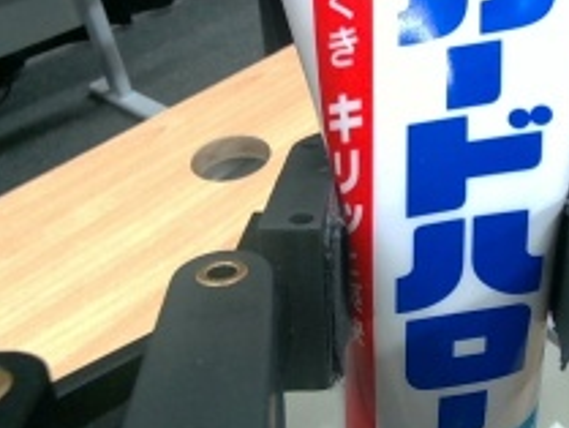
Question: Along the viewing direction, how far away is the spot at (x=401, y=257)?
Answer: 85 millimeters

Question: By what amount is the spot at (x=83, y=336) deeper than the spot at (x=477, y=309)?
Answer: 202 millimeters

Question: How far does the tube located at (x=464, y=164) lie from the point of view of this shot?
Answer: 79 millimeters

